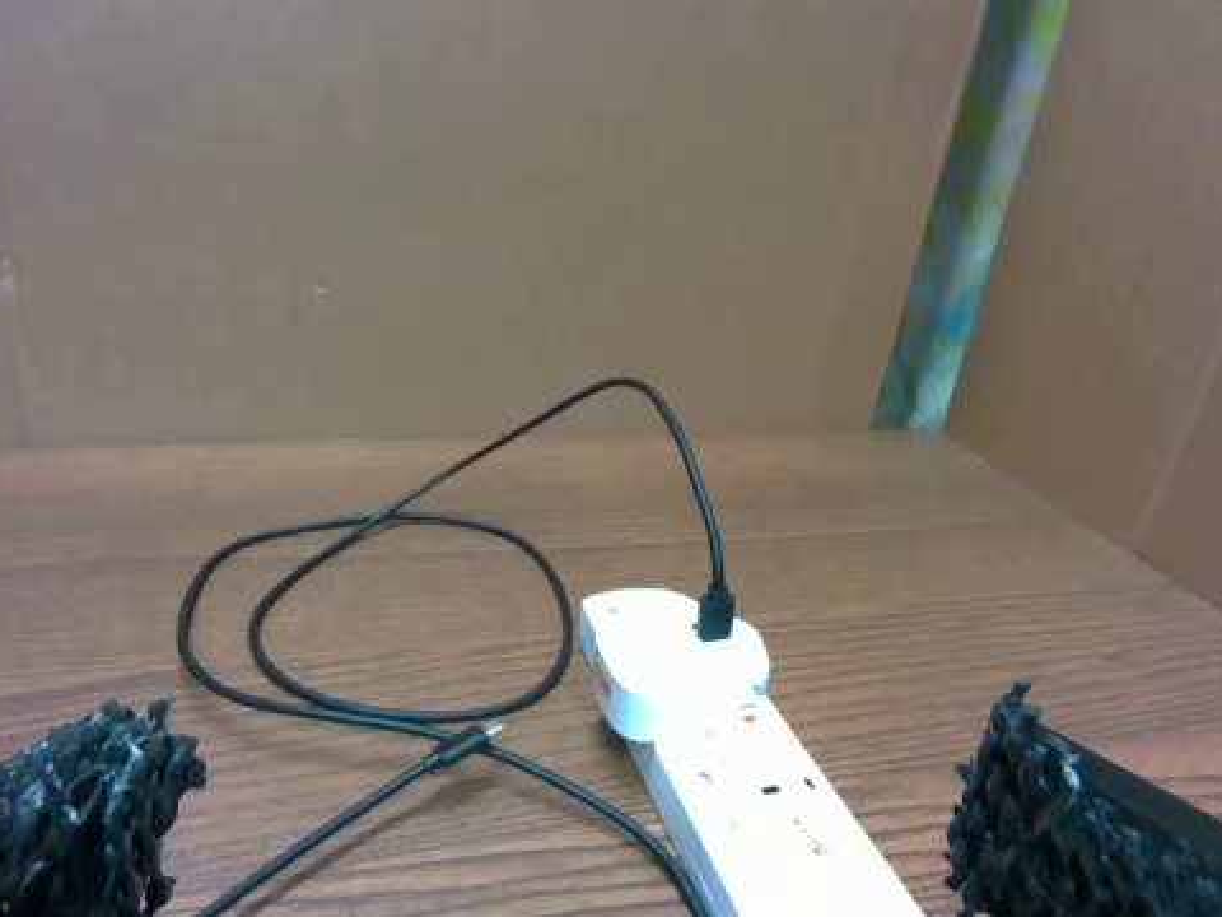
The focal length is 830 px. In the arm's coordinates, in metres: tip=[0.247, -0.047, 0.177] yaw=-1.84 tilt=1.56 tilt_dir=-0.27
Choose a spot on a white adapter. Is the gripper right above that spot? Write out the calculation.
White adapter: at (777, 852)
Where the gripper would land: below the image
Error right in the image ≈ 0.082 m
Error up in the image ≈ 0.126 m
Image right, in the arm's axes = (cos(yaw), sin(yaw)) = (cos(-1.84), sin(-1.84)) = (-0.266, -0.964)
Image up, in the arm's axes = (-sin(yaw), cos(yaw)) = (0.964, -0.266)
Move = error right × image right + error up × image up = 0.082 × (-0.266, -0.964) + 0.126 × (0.964, -0.266) = (0.100, -0.113) m
New position = tip + move = (0.247, -0.047) + (0.100, -0.113) = (0.347, -0.160) m
Length of the move = √(0.100² + (-0.113)²) = 0.151 m
Lined up (within 0.02 m)? 0.151 ≥ 0.02, so no
